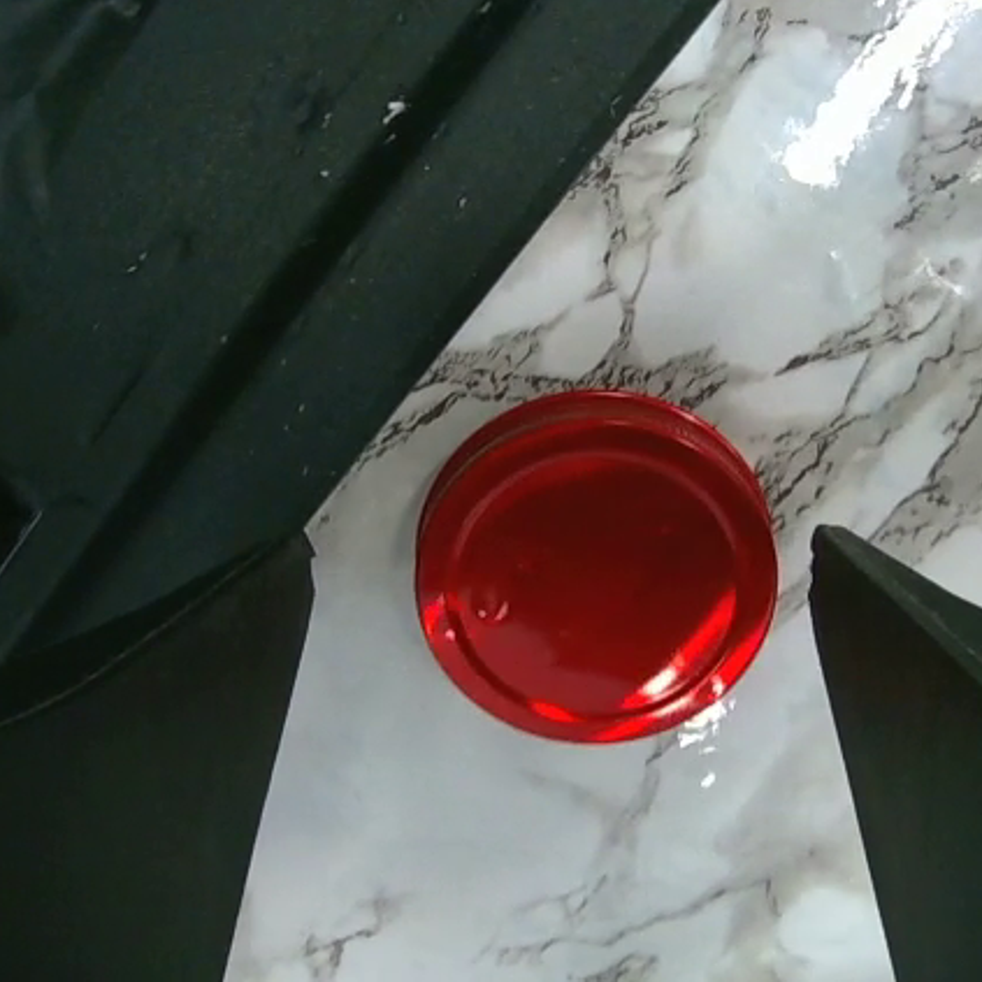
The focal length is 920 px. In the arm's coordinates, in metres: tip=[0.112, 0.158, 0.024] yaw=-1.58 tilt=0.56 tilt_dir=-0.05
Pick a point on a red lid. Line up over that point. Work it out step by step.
Red lid: at (600, 558)
Going straight down, the gripper lands at: (556, 547)
Error right in the image: about 0.007 m
Error up in the image: about -0.002 m
Image right, in the arm's axes = (cos(yaw), sin(yaw)) = (cos(-1.58), sin(-1.58)) = (-0.009, -1.000)
Image up, in the arm's axes = (-sin(yaw), cos(yaw)) = (1.000, -0.009)
Move = error right * image right + error up * image up = 0.007 * (-0.009, -1.000) + (-0.002) * (1.000, -0.009) = (-0.002, -0.007) m
Target = tip + move = (0.112, 0.158) + (-0.002, -0.007) = (0.110, 0.151) m
Distance to move = sqrt((-0.002)^2 + (-0.007)^2) = 0.007 m
Lined up before moving (within 0.02 m)? 0.007 < 0.02, so yes
